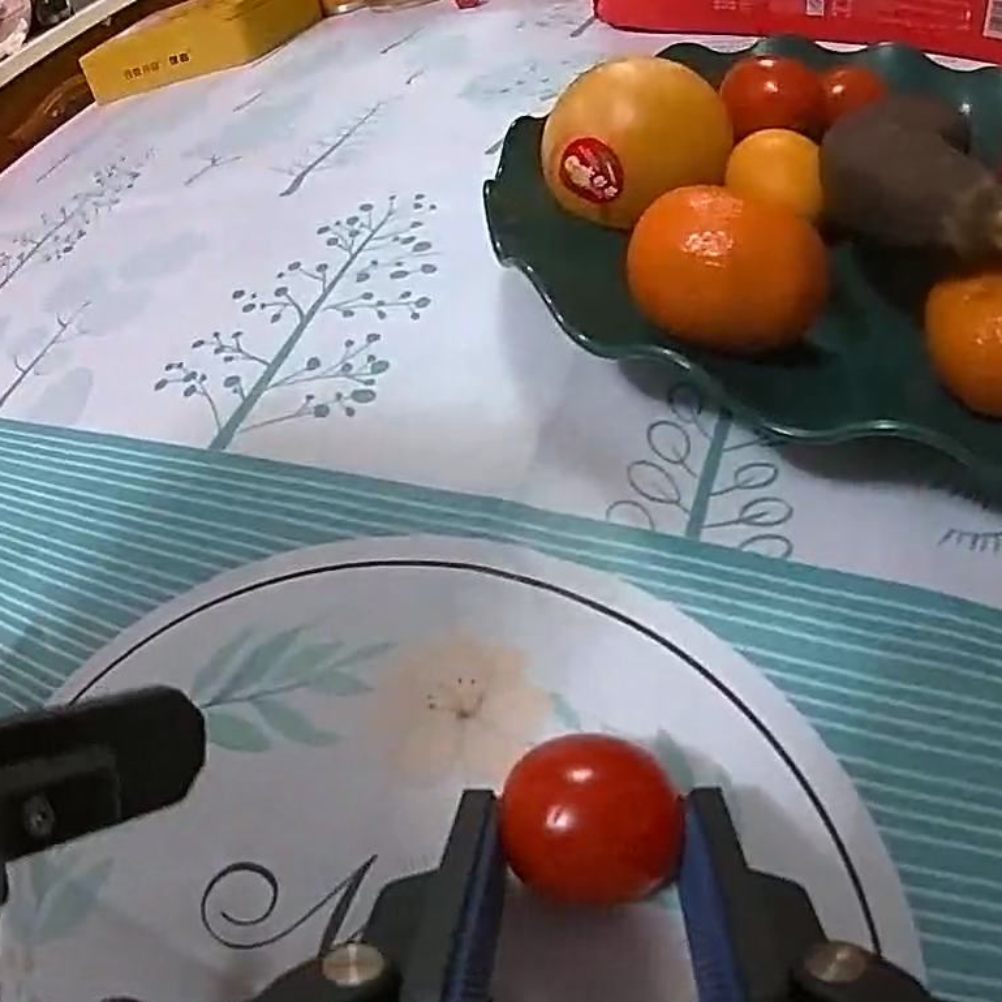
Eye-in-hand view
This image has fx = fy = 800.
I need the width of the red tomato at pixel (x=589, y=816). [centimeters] 2.7 cm
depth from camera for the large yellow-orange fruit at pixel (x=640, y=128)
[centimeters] 18.2 cm
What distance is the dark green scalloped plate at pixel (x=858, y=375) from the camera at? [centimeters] 17.0 cm
